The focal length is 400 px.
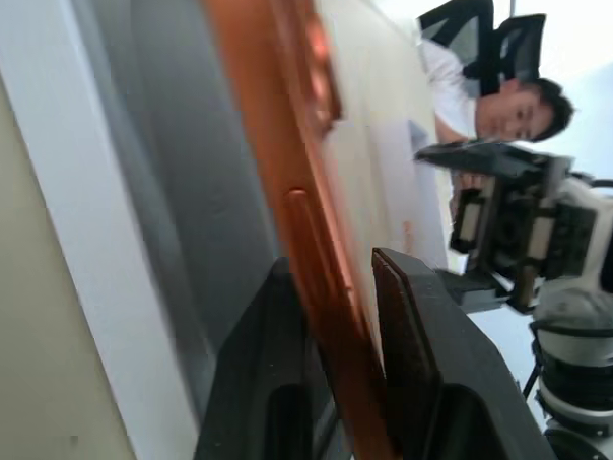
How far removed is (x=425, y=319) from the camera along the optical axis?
2.56 inches

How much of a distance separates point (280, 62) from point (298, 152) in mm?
15

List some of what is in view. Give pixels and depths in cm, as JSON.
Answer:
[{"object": "phone", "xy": [275, 134], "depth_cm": 6.5}, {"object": "person", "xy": [508, 103], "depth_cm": 111.5}]

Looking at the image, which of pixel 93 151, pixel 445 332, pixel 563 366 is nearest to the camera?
pixel 445 332

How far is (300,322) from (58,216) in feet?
0.176

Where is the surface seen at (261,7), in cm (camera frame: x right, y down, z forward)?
(-0.7, -3.6, 6.3)

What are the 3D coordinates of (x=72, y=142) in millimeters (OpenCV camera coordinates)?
(-48, -18, 81)

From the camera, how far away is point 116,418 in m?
0.085

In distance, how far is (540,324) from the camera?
0.290 metres

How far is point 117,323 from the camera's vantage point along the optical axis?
8.6 centimetres

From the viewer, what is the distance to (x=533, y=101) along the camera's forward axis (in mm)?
1089

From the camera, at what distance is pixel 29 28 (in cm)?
7.7

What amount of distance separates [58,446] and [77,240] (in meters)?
0.039

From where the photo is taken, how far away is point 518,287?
194 mm

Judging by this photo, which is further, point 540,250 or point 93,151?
point 540,250

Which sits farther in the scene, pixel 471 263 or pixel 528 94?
pixel 528 94

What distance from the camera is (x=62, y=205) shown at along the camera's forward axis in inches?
3.14

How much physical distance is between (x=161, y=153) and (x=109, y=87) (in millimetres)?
20
